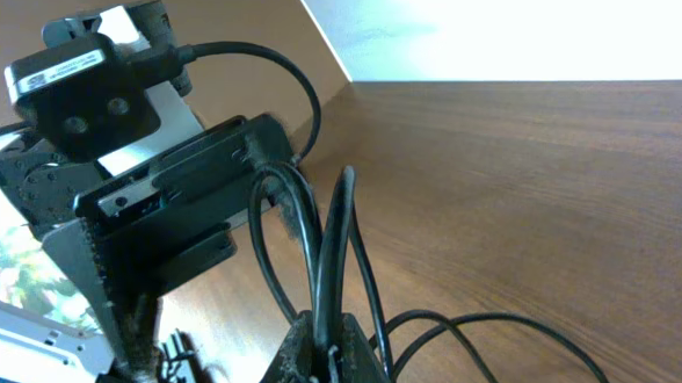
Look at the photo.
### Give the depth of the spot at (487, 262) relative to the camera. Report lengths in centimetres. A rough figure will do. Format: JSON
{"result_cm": 46}

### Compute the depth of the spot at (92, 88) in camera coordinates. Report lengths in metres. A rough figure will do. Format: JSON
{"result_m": 0.15}

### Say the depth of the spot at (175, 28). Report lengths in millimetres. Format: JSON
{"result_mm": 868}

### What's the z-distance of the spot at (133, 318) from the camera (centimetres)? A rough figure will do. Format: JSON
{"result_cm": 16}

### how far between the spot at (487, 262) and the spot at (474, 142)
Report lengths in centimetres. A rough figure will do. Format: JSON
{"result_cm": 25}

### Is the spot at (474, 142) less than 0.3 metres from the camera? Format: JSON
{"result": false}

